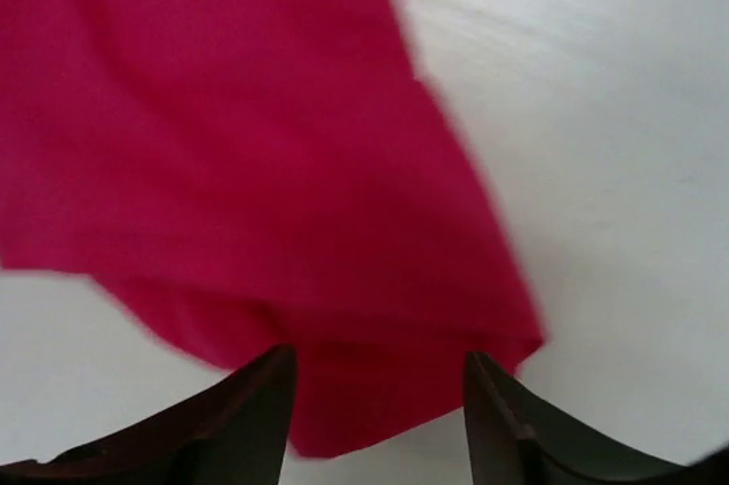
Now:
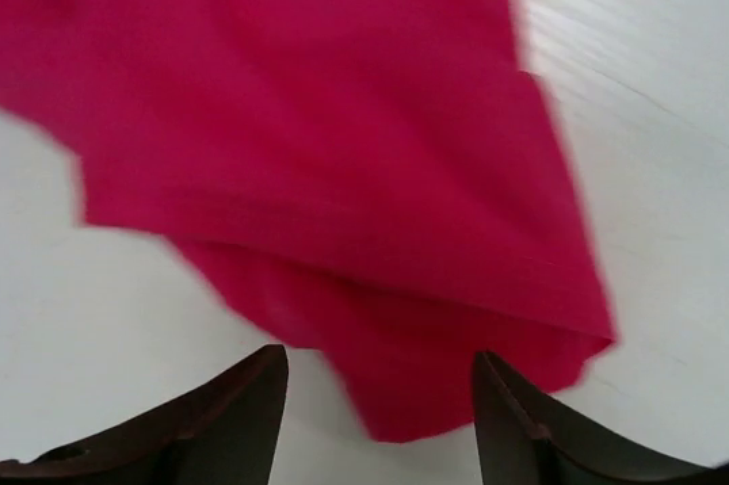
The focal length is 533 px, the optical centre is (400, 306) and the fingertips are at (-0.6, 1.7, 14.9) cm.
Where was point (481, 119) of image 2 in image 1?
[377, 130]
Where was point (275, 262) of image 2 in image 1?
[196, 292]
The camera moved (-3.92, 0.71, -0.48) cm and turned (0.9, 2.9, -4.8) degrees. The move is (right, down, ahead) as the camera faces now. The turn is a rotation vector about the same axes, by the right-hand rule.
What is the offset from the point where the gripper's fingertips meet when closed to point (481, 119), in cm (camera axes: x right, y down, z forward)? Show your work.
In image 1: (377, 130)
Lens distortion: small
With the camera's turn undone = (377, 130) rotated by (-0.9, -2.9, 4.8) degrees = (365, 136)
Parallax in x = 365 - 481 = -116 px
Pixels from centre = 365 - 400 = -35 px
Depth = (focal length × move right - pixels from centre × move ahead) / parallax = (533 × (-3.92) - (-35) × (-0.48)) / (-116) = (-2089.36 - 16.8) / (-116) = -2106.16 / (-116) = 18.2 cm
Right of the camera = (x - centre x) × depth / focal length = (481 - 400) × 18.2 / 533 = 2.8 cm
Down from the camera = (y - centre y) × depth / focal length = (119 - 306) × 18.2 / 533 = -6.4 cm
From the fingertips = (right, down, depth) - fingertips = (2.8, -6.4, 18.2) - (-0.6, 1.7, 14.9) = (3.4, -8.1, 3.3) cm
Between the fingers? no
